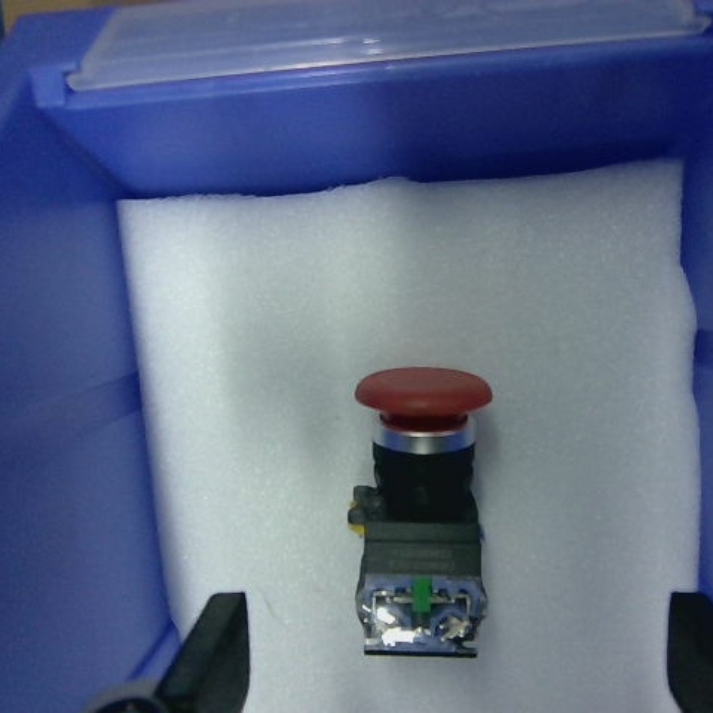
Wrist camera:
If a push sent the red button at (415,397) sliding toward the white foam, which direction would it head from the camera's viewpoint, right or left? Right
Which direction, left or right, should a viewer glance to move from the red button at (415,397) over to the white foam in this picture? Right
